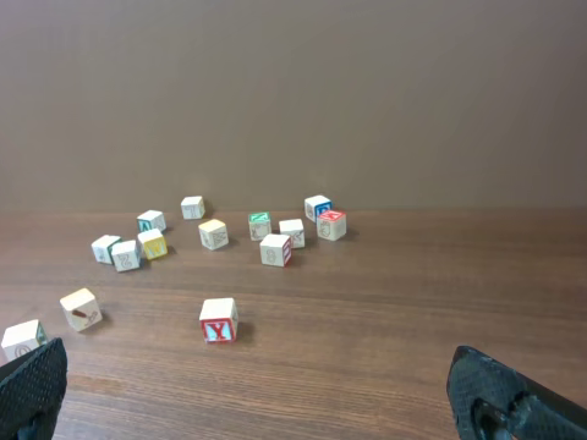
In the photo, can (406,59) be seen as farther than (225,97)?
No

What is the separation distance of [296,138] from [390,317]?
0.31 m

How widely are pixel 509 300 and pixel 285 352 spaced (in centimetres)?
22.9

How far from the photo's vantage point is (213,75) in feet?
1.90

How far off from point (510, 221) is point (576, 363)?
259mm

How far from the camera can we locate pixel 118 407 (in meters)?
0.32

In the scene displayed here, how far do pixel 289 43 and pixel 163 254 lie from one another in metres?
0.34

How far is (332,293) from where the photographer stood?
0.44 metres

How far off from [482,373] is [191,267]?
465 mm

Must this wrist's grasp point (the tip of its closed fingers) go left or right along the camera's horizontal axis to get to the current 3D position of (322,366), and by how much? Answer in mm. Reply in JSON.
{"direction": "right", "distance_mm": 33}

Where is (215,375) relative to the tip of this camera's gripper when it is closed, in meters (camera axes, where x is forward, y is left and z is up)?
(0.248, 0.060, -0.102)

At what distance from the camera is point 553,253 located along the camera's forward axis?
47.8 centimetres

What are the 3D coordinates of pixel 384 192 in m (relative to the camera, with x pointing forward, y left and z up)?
(0.619, -0.137, 0.042)

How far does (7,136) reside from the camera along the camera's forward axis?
690mm

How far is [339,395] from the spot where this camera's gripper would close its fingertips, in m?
0.25

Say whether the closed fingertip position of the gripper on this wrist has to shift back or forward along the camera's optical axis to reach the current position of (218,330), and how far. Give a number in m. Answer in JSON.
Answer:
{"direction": "forward", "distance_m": 0.282}

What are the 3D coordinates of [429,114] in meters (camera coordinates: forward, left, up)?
(0.557, -0.184, 0.144)

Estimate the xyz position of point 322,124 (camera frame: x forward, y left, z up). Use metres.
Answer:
(0.587, -0.041, 0.141)

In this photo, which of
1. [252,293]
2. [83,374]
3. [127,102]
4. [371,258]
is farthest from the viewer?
[127,102]

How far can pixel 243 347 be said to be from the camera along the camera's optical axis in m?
0.37

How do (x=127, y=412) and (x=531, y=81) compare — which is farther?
(x=531, y=81)

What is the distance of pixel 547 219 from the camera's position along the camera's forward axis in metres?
0.56

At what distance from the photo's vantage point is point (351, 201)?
2.083ft

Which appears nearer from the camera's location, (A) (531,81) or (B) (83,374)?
(B) (83,374)

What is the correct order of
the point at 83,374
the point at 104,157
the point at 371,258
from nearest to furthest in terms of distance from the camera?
the point at 83,374, the point at 371,258, the point at 104,157

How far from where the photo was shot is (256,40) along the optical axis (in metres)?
0.55

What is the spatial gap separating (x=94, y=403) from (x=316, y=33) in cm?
49.8
